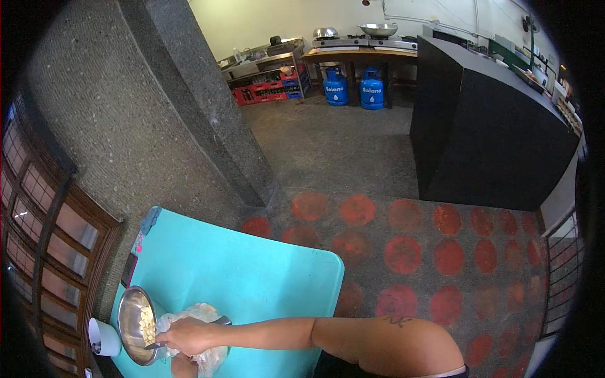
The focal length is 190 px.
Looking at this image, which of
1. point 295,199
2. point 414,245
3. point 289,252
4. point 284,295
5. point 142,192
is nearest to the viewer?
point 284,295

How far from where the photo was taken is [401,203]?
4.155 ft

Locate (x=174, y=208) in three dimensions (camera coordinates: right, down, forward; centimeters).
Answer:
(-66.0, 7.4, 90.0)

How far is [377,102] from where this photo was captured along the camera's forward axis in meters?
1.956

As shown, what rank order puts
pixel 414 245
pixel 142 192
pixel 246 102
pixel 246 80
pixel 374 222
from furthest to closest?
1. pixel 246 102
2. pixel 246 80
3. pixel 374 222
4. pixel 414 245
5. pixel 142 192

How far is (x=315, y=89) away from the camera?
2462mm

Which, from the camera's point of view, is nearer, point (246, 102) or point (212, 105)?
point (212, 105)

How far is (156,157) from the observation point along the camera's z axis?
2.498 ft

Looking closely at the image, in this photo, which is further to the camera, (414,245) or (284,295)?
(414,245)

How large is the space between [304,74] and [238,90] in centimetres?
116.9

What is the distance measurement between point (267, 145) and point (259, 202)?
0.979 m

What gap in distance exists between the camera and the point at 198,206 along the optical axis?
1.080 meters

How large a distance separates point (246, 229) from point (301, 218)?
16.84 inches

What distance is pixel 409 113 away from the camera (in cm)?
170.7

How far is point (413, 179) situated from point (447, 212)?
0.456m

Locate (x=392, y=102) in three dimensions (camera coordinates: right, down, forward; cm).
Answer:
(112.3, -107.5, 188.2)

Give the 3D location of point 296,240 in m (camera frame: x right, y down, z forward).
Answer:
(0.001, 0.301, 1.252)

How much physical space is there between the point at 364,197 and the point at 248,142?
2.871 feet

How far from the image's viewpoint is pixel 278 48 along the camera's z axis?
7.014 ft

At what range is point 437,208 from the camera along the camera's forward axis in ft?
3.708

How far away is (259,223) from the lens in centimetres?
139.8

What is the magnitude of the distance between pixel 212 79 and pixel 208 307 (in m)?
1.002

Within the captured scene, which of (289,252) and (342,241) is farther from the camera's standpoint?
(342,241)
